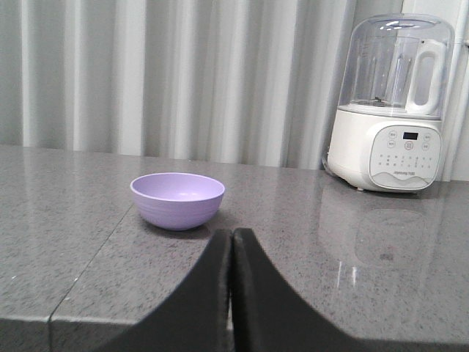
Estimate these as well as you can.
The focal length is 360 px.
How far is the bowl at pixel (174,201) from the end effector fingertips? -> 14 inches
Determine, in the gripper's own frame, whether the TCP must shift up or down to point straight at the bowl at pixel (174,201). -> down
